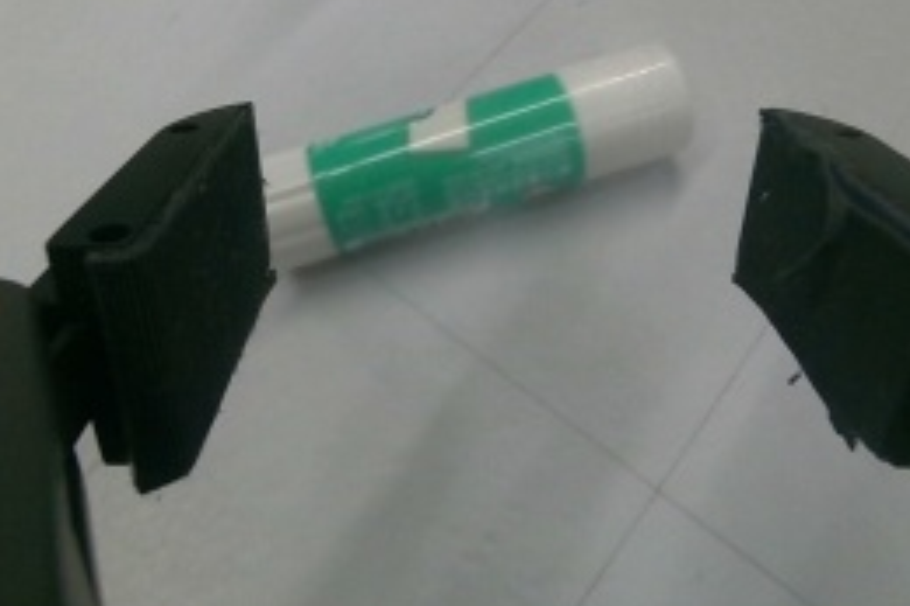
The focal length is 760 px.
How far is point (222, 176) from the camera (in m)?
0.095
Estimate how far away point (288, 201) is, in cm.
15.9
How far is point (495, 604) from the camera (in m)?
0.141
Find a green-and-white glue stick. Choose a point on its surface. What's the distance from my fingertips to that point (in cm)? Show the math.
Where the fingertips would meet: at (488, 198), depth ~ 10.8 cm
Green-and-white glue stick: at (474, 162), depth ~ 16.0 cm
Ahead = object depth - fingertip depth = 16.0 - 10.8 = 5.2 cm
Right of the fingertips ~ -0.1 cm
Down from the fingertips ~ -1.0 cm
Straight-line distance = sqrt(ahead**2 + right**2 + down**2) = sqrt(5.2**2 + (-0.1)**2 + (-1.0)**2) = 5.3 cm
